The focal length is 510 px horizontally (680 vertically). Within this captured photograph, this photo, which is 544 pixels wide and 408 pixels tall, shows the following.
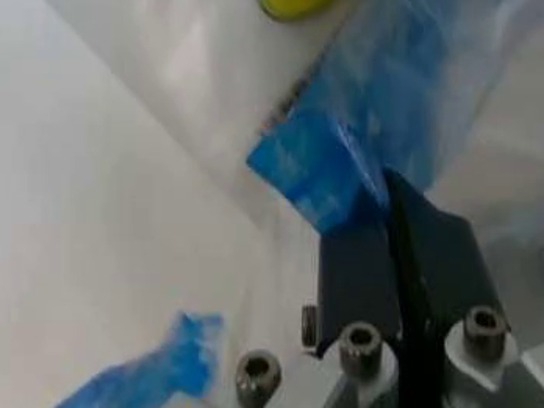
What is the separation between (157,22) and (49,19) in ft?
0.407

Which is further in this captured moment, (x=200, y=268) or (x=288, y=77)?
(x=200, y=268)

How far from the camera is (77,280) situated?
2.034ft

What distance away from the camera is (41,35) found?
18.48 inches

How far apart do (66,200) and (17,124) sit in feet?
0.247

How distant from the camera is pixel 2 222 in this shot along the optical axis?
588 mm

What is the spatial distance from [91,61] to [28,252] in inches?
8.66

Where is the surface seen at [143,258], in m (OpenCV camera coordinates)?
(-0.143, 0.046, 0.591)

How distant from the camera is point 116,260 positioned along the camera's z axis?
1.959 feet

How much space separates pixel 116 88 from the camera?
485 mm

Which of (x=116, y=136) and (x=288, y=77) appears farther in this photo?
(x=116, y=136)

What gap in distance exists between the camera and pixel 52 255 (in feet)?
1.982

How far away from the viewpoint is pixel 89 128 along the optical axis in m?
0.512

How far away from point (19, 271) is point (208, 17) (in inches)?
14.84

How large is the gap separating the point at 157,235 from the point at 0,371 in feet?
1.045

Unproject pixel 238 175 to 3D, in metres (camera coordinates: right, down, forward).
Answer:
(-0.027, -0.018, 0.433)

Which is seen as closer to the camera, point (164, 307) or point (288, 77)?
point (288, 77)

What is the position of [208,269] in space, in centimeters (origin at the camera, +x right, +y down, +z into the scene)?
(-7.0, 5.6, 58.9)

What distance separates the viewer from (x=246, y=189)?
0.438 m

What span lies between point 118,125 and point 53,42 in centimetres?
7.6

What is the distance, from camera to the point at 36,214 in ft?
1.886
